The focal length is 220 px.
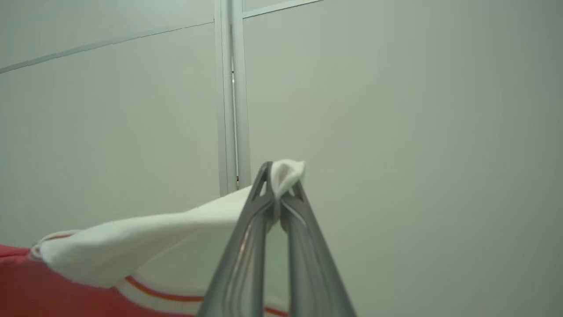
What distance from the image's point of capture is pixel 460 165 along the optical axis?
427mm

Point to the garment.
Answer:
(132, 246)

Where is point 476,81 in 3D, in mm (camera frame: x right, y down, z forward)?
(411, -156, 433)

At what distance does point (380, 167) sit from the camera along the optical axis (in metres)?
0.46

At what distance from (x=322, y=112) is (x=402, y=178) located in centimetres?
22.2

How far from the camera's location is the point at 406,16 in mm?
474

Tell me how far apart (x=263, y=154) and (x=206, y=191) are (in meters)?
0.16

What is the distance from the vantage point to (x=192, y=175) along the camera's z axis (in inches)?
20.43

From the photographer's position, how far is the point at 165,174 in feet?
1.73

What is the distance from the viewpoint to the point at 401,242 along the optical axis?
433 millimetres

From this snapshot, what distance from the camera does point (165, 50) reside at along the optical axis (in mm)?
570

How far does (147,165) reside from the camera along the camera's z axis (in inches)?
21.16

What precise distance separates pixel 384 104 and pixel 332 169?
182 millimetres

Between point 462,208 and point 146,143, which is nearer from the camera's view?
point 462,208

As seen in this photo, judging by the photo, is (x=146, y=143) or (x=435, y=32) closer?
(x=435, y=32)

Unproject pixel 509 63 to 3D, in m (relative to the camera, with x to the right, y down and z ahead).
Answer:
(0.483, -0.195, 0.423)

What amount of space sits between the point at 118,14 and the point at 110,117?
0.32m
